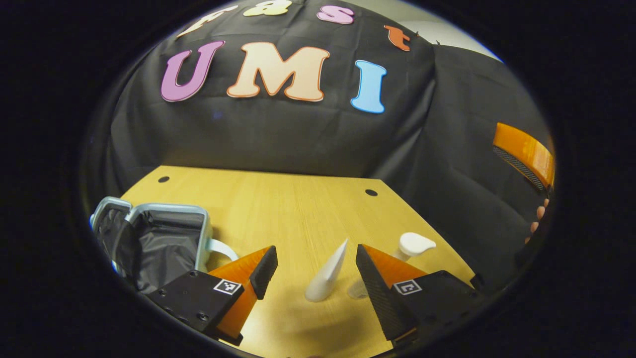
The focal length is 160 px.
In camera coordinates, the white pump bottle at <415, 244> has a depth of 134 millimetres.
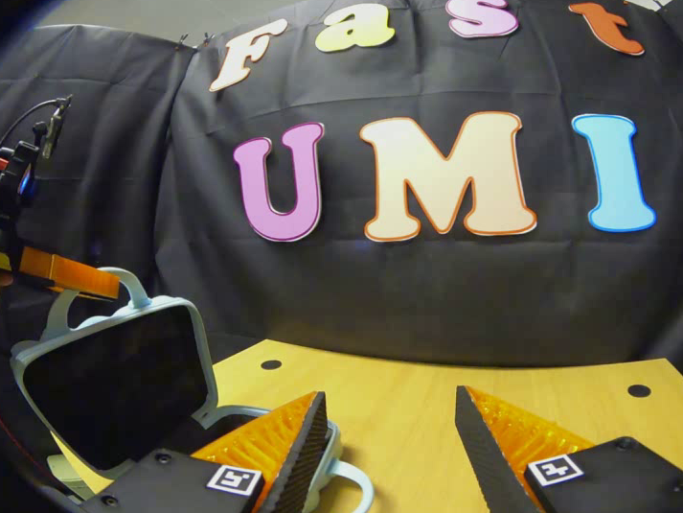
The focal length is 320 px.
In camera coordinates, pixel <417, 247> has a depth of 638 millimetres.
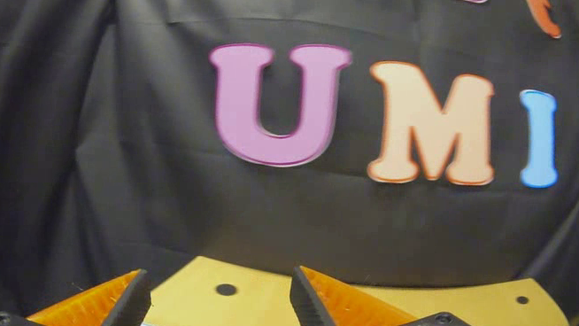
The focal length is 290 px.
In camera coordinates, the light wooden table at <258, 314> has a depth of 498 millimetres.
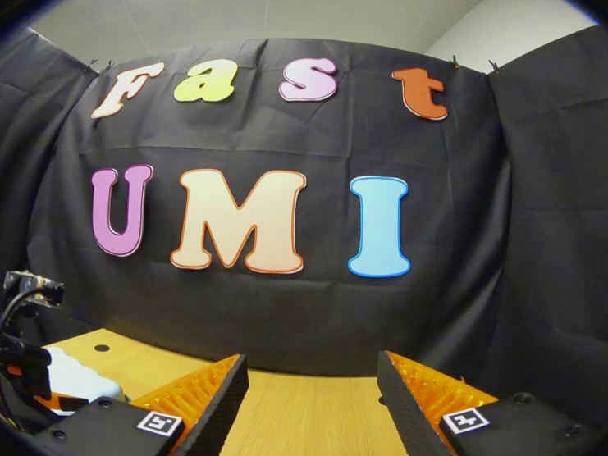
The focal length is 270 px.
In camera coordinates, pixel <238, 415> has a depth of 432 millimetres.
